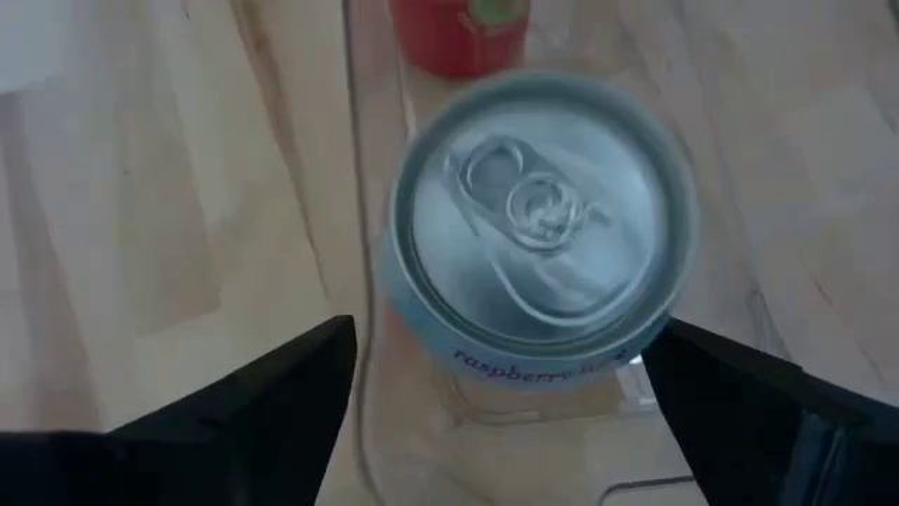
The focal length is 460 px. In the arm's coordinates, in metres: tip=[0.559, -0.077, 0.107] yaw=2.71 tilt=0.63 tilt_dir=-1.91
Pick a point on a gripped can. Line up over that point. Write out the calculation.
Gripped can: pixel (541, 234)
Going straight down, the gripper lands at: (494, 336)
Offset right in the picture ≈ 0.009 m
Offset up in the picture ≈ 0.014 m
Picture right, in the arm's axes = (cos(yaw), sin(yaw)) = (cos(2.71), sin(2.71)) = (-0.908, 0.418)
Picture up, in the arm's axes = (-sin(yaw), cos(yaw)) = (-0.418, -0.908)
Move = offset right · picture right + offset up · picture up = 0.009 · (-0.908, 0.418) + 0.014 · (-0.418, -0.908) = (-0.014, -0.009) m
Target = tip + move = (0.559, -0.077) + (-0.014, -0.009) = (0.545, -0.086) m
Distance to move = √((-0.014)² + (-0.009)²) = 0.017 m
Lined up before the move (within 0.02 m)? 0.017 < 0.02, so yes
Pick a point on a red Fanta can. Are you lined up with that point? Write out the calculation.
Red Fanta can: pixel (460, 35)
Going straight down, the gripper lands at: (494, 336)
Offset right in the picture ≈ -0.009 m
Offset up in the picture ≈ 0.126 m
Picture right, in the arm's axes = (cos(yaw), sin(yaw)) = (cos(2.71), sin(2.71)) = (-0.908, 0.418)
Picture up, in the arm's axes = (-sin(yaw), cos(yaw)) = (-0.418, -0.908)
Move = offset right · picture right + offset up · picture up = -0.009 · (-0.908, 0.418) + 0.126 · (-0.418, -0.908) = (-0.044, -0.118) m
Target = tip + move = (0.559, -0.077) + (-0.044, -0.118) = (0.515, -0.195) m
Distance to move = √((-0.044)² + (-0.118)²) = 0.126 m
Lined up (within 0.02 m)? 0.126 ≥ 0.02, so no
